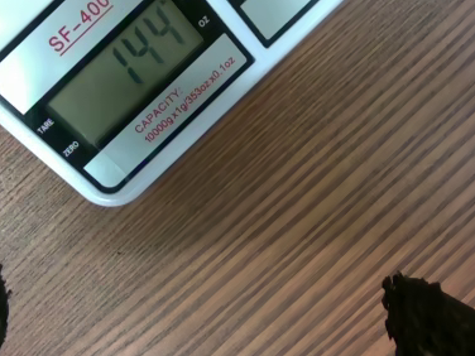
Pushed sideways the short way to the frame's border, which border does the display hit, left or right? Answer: left
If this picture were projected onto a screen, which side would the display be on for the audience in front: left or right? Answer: left
